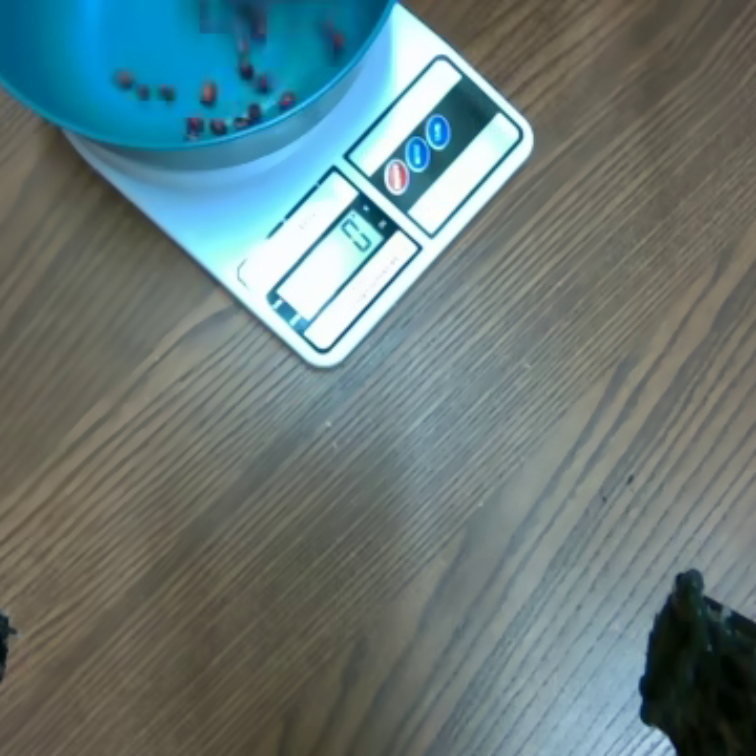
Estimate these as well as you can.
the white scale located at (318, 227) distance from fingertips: 0.239 m
